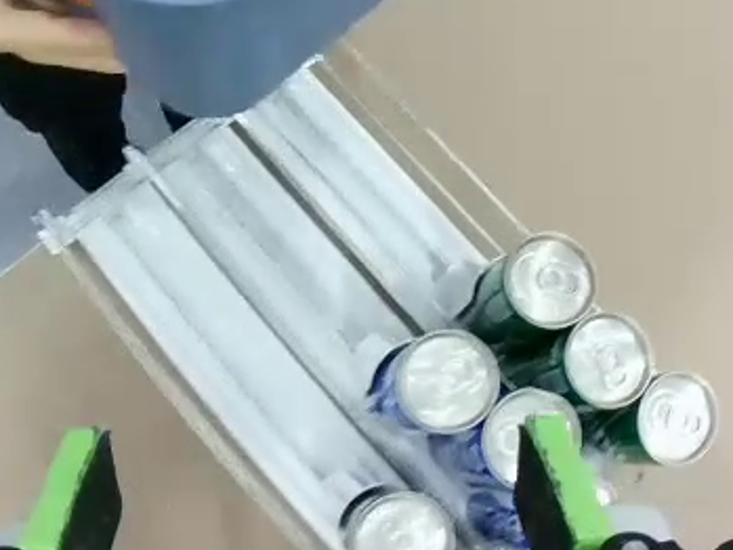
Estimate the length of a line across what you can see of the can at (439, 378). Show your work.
Actual size ≈ 5.5 cm
Edges: (414, 429), (462, 332)
Size in the image = √((462 − 414)² + (429 − 332)²) = 108 px
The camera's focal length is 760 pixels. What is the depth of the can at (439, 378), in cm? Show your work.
Depth = focal length × actual size / size in the image = 760 × 5.5 / 108 = 38.7 cm
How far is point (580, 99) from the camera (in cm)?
58.1
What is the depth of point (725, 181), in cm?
56.9
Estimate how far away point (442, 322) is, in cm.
51.1
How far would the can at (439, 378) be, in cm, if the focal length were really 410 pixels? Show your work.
Depth = focal length × actual size / size in the image = 410 × 5.5 / 108 = 20.9 cm
